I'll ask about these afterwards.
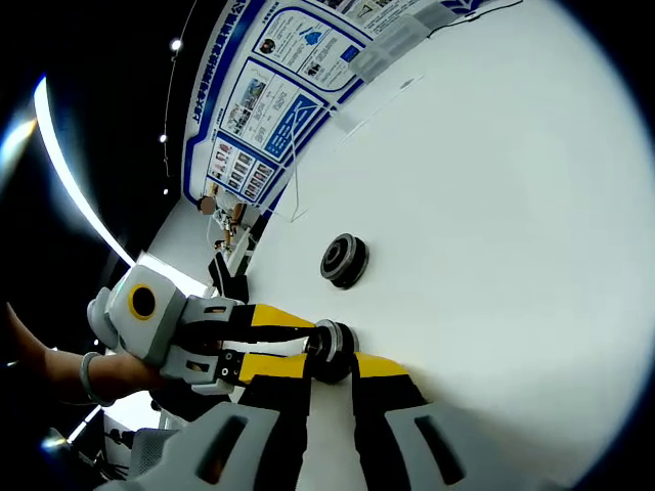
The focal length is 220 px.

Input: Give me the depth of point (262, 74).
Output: 158.9cm.
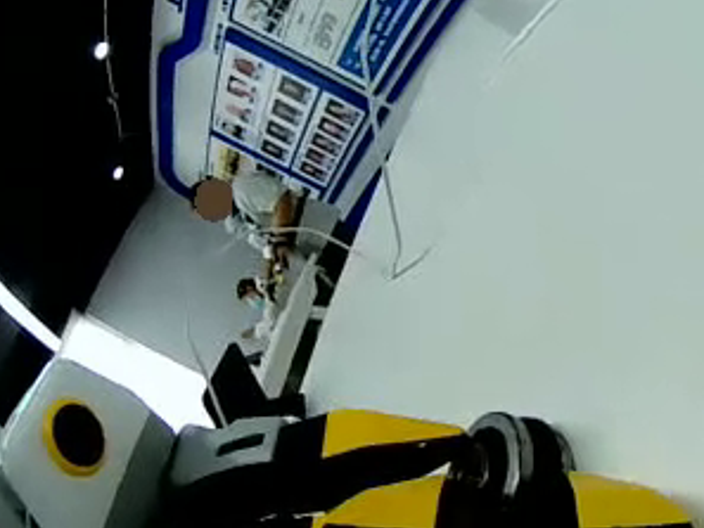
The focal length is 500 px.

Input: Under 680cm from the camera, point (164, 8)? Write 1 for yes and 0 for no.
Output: 1
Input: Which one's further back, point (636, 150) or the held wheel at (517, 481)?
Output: Point (636, 150).
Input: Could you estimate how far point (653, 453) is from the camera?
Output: 9.4cm.
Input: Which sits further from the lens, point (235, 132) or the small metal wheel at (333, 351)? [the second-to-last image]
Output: Point (235, 132).
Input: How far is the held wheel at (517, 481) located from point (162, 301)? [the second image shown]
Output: 471.1cm.
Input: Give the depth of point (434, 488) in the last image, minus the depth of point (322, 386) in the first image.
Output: -3.7cm.
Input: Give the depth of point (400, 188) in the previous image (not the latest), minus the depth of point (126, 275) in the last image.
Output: -427.8cm.
